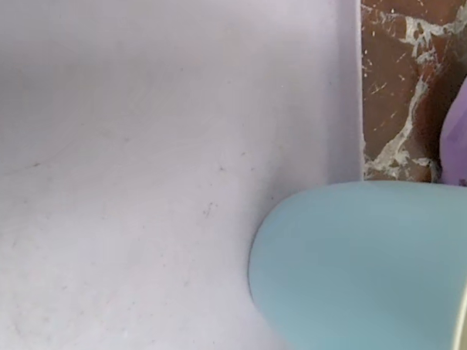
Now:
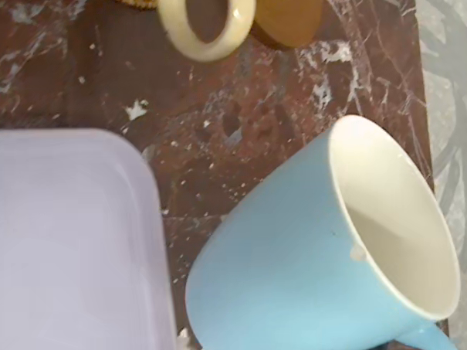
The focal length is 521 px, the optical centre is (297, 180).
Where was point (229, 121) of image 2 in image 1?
out of view
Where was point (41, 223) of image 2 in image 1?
out of view
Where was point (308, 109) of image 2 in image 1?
out of view
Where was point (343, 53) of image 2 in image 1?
out of view
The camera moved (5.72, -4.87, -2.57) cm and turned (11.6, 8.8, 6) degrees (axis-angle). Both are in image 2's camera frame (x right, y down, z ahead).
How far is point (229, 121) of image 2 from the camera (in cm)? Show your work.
Same point in image 1: out of view, so can't triangulate
Estimated depth ≈ 34.5 cm
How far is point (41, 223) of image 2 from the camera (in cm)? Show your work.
Same point in image 1: out of view, so can't triangulate
Estimated depth ≈ 23.6 cm
